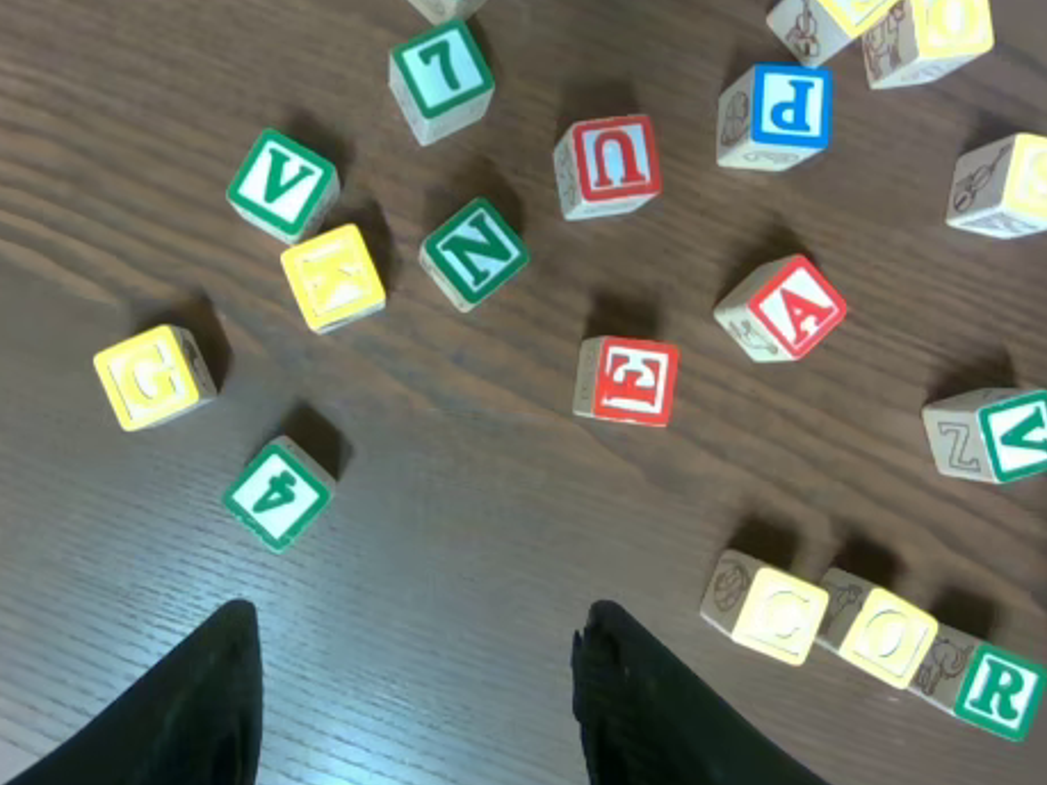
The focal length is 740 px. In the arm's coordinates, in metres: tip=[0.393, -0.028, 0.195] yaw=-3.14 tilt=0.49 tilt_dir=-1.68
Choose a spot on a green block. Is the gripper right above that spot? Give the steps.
Green block: at (279, 496)
Where the gripper would land: (379, 480)
Error right in the image ~ -0.036 m
Error up in the image ~ -0.003 m
Image right, in the arm's axes = (cos(yaw), sin(yaw)) = (cos(-3.14), sin(-3.14)) = (-1.000, -0.002)
Image up, in the arm's axes = (-sin(yaw), cos(yaw)) = (0.002, -1.000)
Move = error right * image right + error up * image up = -0.036 * (-1.000, -0.002) + (-0.003) * (0.002, -1.000) = (0.036, 0.003) m
New position = tip + move = (0.393, -0.028) + (0.036, 0.003) = (0.429, -0.025) m
Length of the move = sqrt(0.036**2 + 0.003**2) = 0.036 m
Lined up (within 0.02 m)? 0.036 >= 0.02, so no
